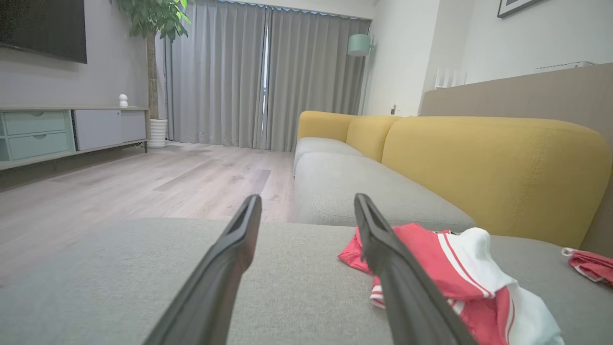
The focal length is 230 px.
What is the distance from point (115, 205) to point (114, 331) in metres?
1.408

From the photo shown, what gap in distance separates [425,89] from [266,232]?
1.899 m

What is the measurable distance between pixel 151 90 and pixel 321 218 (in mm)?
3170

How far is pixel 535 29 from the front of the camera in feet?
3.854

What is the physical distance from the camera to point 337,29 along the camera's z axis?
11.139 ft

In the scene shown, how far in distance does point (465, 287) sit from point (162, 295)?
34.5cm

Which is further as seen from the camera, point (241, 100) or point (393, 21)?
point (241, 100)

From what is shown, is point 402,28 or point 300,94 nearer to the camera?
point 402,28

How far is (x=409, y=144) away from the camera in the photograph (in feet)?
4.368

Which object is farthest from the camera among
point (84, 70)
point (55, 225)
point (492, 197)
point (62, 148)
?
point (84, 70)

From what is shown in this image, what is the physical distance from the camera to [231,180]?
1992mm

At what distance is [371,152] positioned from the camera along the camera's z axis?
74.19 inches

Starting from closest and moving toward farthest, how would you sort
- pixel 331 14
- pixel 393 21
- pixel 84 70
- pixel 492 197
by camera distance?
1. pixel 492 197
2. pixel 84 70
3. pixel 393 21
4. pixel 331 14

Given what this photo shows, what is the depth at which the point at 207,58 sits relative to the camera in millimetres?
3392

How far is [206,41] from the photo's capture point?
131.22 inches

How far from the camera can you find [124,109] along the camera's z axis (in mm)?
2195

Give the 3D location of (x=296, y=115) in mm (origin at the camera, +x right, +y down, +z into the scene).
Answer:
(-153, -1053, 3669)

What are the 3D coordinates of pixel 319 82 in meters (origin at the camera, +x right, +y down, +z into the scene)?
(0.194, -1.532, 3.565)

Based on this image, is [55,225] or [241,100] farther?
[241,100]

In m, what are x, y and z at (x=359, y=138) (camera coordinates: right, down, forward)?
(0.521, -0.435, 2.284)

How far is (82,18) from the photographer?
1.898 m

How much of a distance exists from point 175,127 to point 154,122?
0.792 m

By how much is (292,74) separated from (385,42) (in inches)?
54.62
